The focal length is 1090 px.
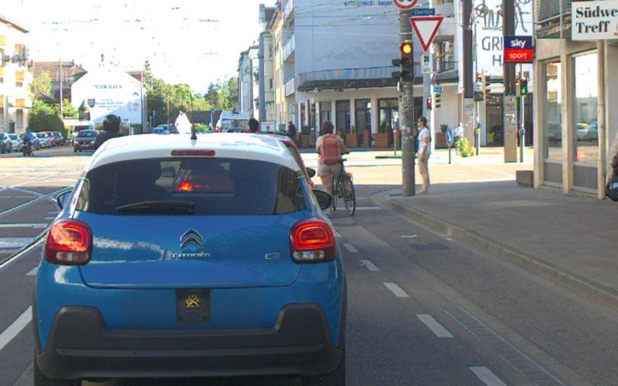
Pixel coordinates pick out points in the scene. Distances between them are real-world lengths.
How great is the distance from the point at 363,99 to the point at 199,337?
66.6 m

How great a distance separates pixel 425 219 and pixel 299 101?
56.3 m

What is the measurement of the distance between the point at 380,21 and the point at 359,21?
1400 millimetres

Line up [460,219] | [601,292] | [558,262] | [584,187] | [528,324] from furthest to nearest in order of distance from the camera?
[584,187] > [460,219] > [558,262] > [601,292] > [528,324]

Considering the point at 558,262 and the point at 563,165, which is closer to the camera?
the point at 558,262

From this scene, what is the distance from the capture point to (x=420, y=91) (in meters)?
68.0

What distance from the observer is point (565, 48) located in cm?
2118

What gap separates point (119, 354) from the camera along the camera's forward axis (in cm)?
551

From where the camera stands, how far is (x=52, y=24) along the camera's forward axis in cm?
4048

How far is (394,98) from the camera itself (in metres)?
69.8

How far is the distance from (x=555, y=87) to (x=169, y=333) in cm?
1883

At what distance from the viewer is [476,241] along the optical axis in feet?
47.5

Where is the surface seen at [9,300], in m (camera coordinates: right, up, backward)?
(-2.73, -0.93, -9.96)

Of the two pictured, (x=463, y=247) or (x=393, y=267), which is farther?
(x=463, y=247)

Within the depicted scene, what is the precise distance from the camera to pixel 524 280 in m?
11.0

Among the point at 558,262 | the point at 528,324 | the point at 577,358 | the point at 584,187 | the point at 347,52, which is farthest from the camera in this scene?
the point at 347,52

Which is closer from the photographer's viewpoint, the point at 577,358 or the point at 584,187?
the point at 577,358

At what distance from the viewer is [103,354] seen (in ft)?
18.1

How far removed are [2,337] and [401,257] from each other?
6399 mm

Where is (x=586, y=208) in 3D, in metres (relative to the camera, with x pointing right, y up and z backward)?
(4.42, -0.23, -17.38)

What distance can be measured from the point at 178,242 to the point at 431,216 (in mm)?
12302

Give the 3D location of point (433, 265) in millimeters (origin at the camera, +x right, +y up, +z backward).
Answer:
(1440, -789, -12574)

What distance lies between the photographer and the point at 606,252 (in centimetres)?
1202
